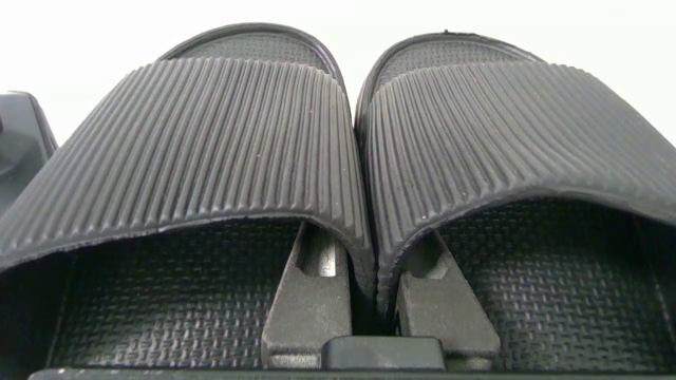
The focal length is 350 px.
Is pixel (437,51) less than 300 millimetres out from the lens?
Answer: Yep
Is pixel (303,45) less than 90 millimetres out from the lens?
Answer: Nope
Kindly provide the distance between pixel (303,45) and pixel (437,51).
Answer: 62 millimetres
